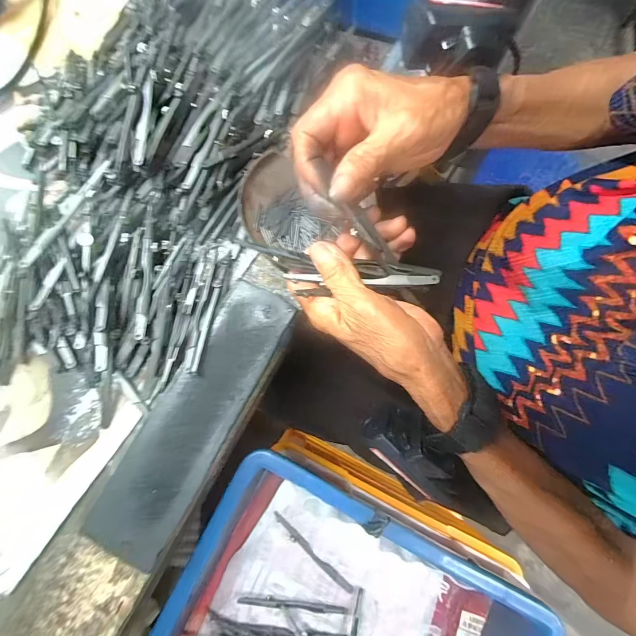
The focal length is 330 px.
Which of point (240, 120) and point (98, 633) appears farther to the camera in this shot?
point (240, 120)

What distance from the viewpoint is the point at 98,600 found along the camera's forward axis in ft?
0.764

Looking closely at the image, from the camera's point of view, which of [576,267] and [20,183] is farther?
[20,183]

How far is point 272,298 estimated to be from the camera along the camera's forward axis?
276 mm

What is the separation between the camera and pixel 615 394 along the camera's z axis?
197 mm

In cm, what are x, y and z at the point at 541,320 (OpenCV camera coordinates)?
(17.6, 0.2, 26.2)

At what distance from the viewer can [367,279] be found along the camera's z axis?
22.4 centimetres

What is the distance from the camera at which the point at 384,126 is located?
0.191 metres

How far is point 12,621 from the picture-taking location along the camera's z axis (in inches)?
9.01

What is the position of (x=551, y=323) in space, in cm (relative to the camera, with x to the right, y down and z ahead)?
(17.8, 0.4, 25.4)

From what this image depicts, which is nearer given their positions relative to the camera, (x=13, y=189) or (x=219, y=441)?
(x=219, y=441)

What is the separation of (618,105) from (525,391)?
0.679ft

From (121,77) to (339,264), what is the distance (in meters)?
0.247

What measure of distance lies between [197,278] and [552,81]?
302 millimetres

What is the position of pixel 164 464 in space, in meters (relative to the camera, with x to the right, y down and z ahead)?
(-0.111, 0.107, 0.242)

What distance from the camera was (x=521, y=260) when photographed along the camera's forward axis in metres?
0.262

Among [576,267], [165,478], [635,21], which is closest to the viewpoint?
[576,267]

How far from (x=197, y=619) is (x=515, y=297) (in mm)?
416

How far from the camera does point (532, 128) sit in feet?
0.826

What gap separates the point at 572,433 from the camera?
0.713 ft

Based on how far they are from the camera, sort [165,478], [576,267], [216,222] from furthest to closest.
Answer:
1. [216,222]
2. [165,478]
3. [576,267]

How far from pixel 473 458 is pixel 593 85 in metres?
0.277

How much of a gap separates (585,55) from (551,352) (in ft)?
5.081
